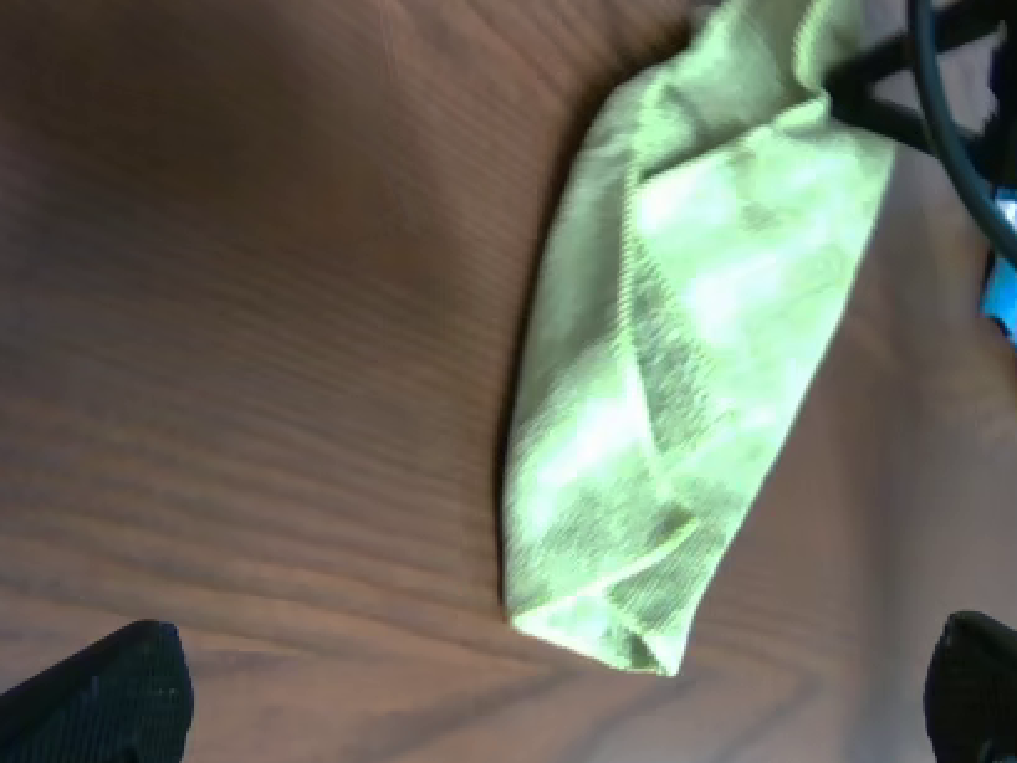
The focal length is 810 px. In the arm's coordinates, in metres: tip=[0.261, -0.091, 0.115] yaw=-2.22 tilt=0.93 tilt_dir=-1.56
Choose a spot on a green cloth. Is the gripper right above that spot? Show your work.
Green cloth: pixel (727, 190)
Spot straight below the gripper: (131, 539)
Gap right in the picture ≈ 0.191 m
Gap up in the picture ≈ 0.114 m
Picture right, in the arm's axes = (cos(yaw), sin(yaw)) = (cos(-2.22), sin(-2.22)) = (-0.605, -0.797)
Picture up, in the arm's axes = (-sin(yaw), cos(yaw)) = (0.797, -0.605)
Move = gap right × picture right + gap up × picture up = 0.191 × (-0.605, -0.797) + 0.114 × (0.797, -0.605) = (-0.025, -0.221) m
Target = tip + move = (0.261, -0.091) + (-0.025, -0.221) = (0.236, -0.312) m
Distance to move = √((-0.025)² + (-0.221)²) = 0.222 m
Lined up (within 0.02 m)? 0.222 ≥ 0.02, so no
